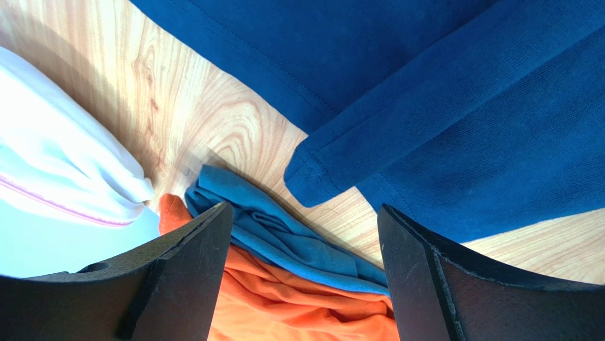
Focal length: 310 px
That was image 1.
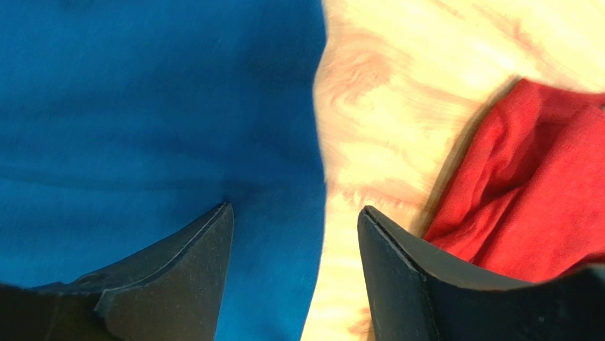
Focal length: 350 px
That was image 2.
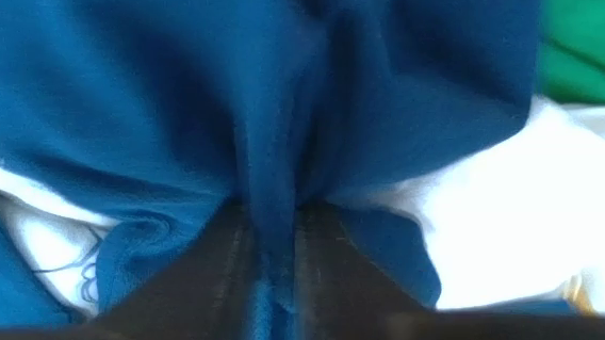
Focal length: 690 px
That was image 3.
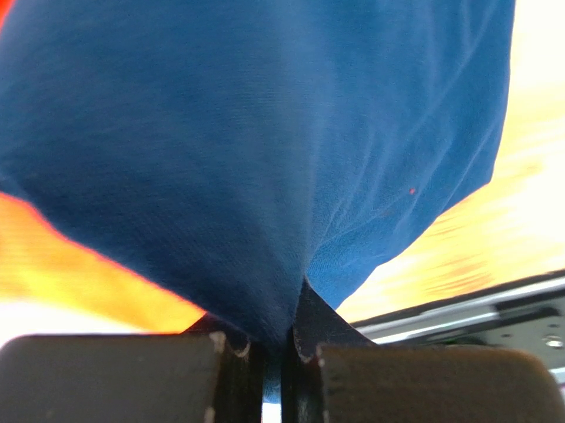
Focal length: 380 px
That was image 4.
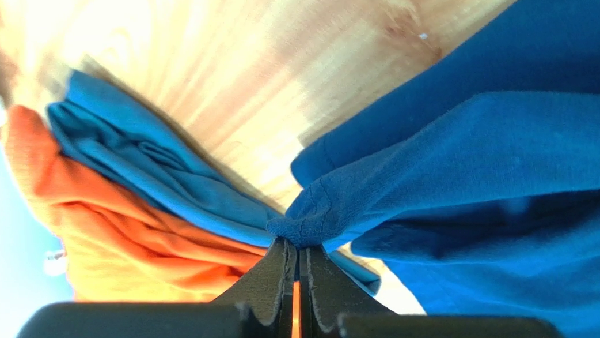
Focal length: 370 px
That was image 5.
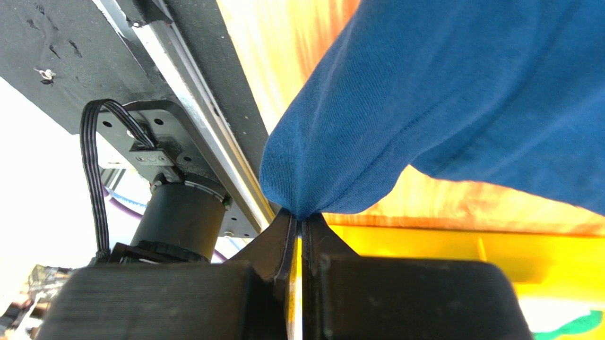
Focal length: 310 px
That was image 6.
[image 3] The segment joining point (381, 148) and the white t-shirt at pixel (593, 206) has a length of 2.6 inches.
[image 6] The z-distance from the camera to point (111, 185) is 11.9 inches.
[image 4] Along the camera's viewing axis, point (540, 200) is 10.9 inches out.
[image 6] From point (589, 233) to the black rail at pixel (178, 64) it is 14.1 inches.
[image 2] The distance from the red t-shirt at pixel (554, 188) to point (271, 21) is 7.2 inches.
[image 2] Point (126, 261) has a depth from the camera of 3.4 inches.
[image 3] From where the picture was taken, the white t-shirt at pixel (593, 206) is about 6.6 inches away.
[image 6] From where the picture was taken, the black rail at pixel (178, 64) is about 6.8 inches away.
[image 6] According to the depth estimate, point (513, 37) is 5.2 inches from the camera.
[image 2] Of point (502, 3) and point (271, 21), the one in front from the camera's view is point (271, 21).
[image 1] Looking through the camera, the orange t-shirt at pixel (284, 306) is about 9.1 inches away.
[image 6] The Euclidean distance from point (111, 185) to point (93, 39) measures 7.2 inches.
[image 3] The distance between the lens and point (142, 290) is 3.6 inches.
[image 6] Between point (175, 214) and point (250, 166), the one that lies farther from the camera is point (250, 166).
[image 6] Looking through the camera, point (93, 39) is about 6.3 inches away.
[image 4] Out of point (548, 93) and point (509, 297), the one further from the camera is point (509, 297).
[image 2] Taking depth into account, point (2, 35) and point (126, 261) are 3.2 inches apart.
